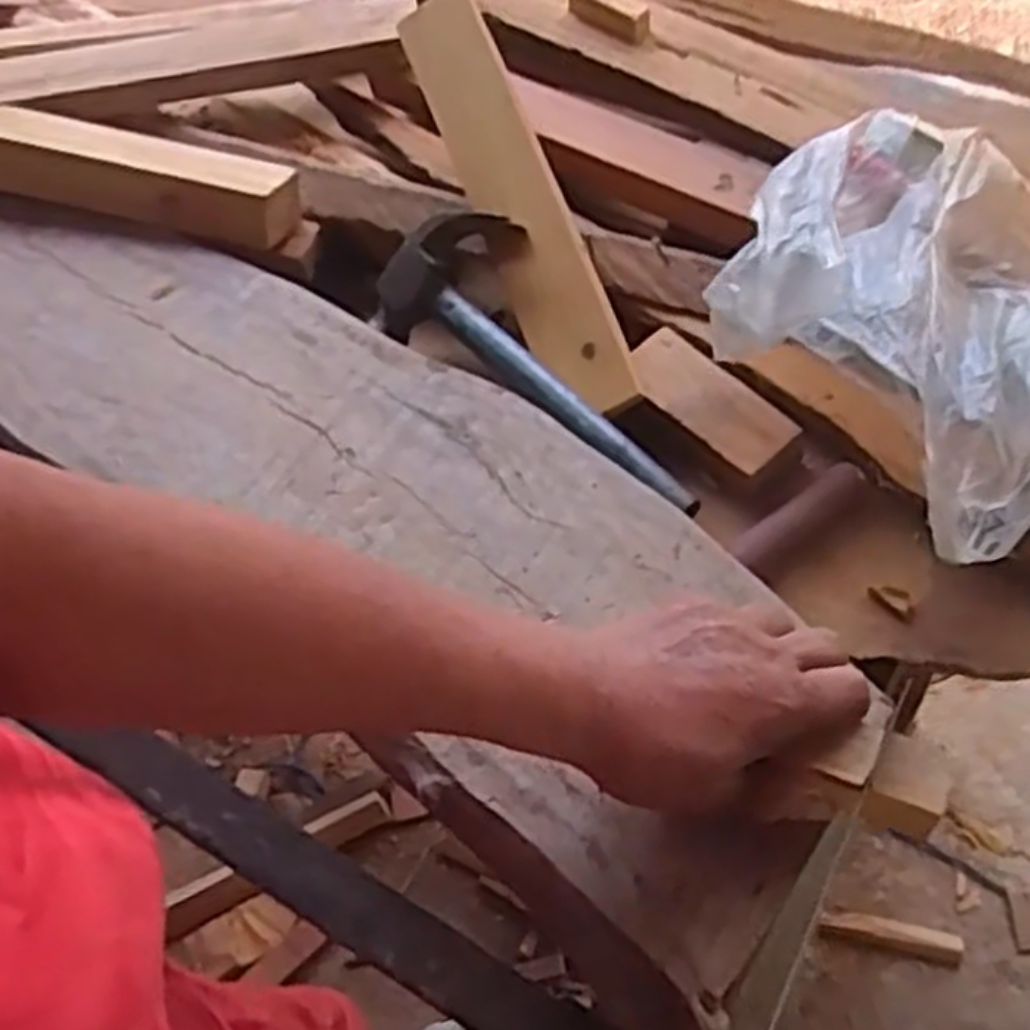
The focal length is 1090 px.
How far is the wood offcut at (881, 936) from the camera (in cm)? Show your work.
Edges: (819, 919), (964, 954)
Physical size ≈ 15.3 cm
Size in the image = √((964 - 819)² + (954 - 919)²) = 149 px
Distance = focal length · physical size / size in the image = 1090 · 15.3 / 149 = 111.9 cm
